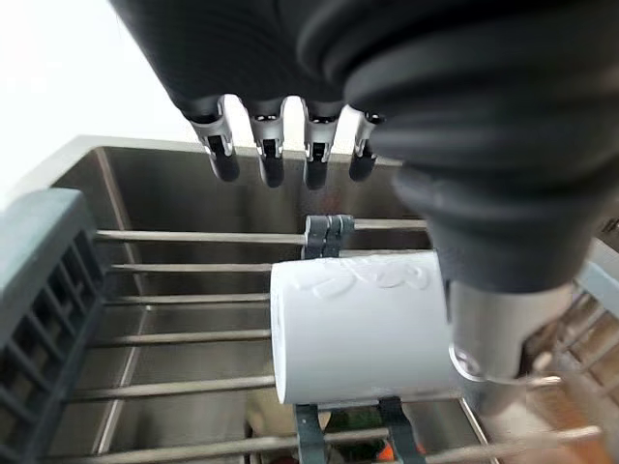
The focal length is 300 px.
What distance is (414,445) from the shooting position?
0.14 metres

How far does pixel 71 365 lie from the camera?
16.3 cm

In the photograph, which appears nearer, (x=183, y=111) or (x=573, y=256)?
(x=573, y=256)

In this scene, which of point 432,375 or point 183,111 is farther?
point 432,375

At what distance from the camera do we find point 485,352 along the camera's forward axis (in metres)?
0.09

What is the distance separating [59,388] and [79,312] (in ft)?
0.14

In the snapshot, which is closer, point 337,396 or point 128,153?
point 337,396

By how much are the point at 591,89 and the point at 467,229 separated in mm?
26

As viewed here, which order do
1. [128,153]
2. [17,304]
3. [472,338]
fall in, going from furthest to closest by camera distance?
[128,153], [17,304], [472,338]

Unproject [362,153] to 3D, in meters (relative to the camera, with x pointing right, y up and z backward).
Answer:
(0.026, 0.054, -0.169)

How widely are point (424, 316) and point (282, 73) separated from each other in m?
0.12

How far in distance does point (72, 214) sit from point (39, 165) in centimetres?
7.0

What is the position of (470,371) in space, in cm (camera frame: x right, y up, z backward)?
(5.1, -4.0, -9.9)

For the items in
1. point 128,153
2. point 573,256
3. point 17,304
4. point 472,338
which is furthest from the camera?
point 128,153

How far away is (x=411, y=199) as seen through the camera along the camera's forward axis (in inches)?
2.63

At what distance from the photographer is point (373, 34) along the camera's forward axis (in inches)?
1.86

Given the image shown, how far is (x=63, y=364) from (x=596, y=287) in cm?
32.1

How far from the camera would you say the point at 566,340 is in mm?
219

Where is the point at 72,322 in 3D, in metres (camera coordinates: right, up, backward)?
(-0.138, -0.041, -0.170)

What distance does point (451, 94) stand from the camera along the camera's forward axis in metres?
0.05

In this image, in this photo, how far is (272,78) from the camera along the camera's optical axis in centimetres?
6.9

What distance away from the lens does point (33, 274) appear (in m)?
0.14

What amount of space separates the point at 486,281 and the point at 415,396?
0.338 ft
